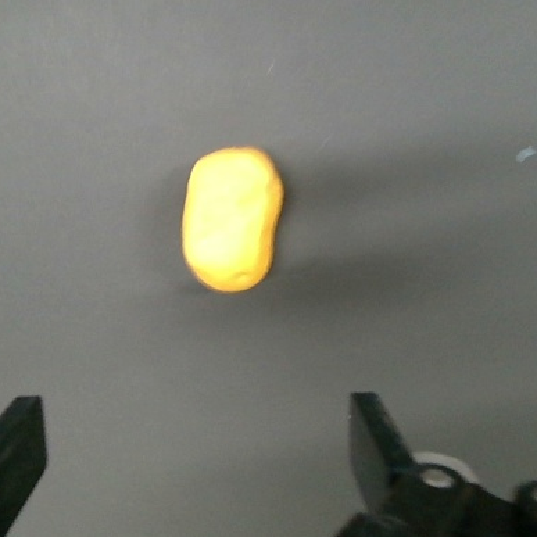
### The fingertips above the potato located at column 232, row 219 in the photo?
no

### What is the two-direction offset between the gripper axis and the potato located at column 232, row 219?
right: 0.9 centimeters / up: 5.3 centimeters

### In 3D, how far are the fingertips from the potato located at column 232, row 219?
17.3 centimeters

